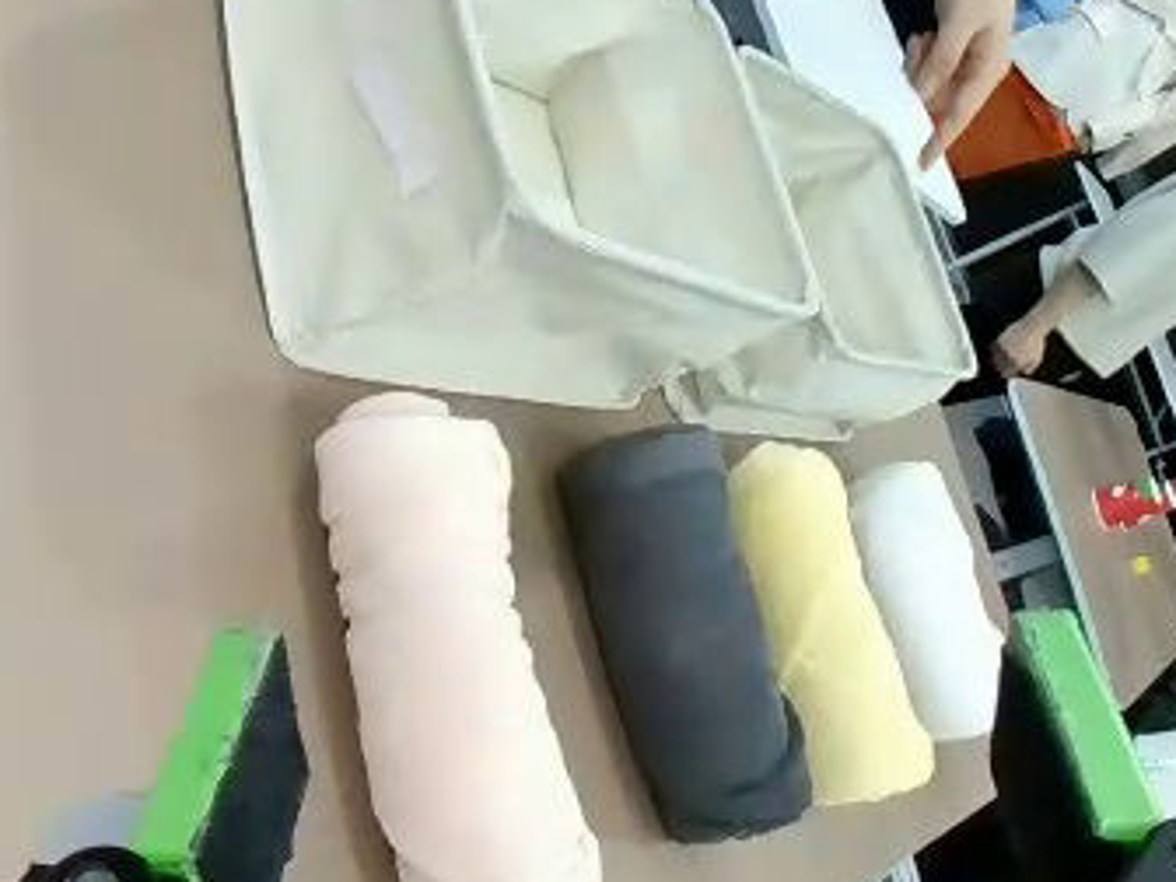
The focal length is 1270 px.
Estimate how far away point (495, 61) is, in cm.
72.3
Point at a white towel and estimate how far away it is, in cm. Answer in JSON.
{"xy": [918, 554], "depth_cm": 89.2}
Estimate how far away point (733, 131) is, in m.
0.730
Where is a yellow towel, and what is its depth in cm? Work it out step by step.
Pixel: (869, 754)
Edge pixels: (768, 447), (882, 797)
Span in the image = √((882 - 768)² + (797 - 447)²) = 368 px
True span ≈ 21.9 cm
Distance from the camera = focal length × true span / span in the image = 1270 × 21.9 / 368 = 75.6 cm
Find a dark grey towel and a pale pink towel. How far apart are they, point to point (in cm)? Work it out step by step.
Dark grey towel: pixel (715, 736), depth ≈ 56.5 cm
Pale pink towel: pixel (474, 792), depth ≈ 41.9 cm
Offset across the image ≈ 9.9 cm
Depth offset = 56.5 - 41.9 = 14.6 cm
Total distance = √(offset across the image² + depth offset²) = √(9.9² + 14.6²) = 17.6 cm
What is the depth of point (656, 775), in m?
0.579
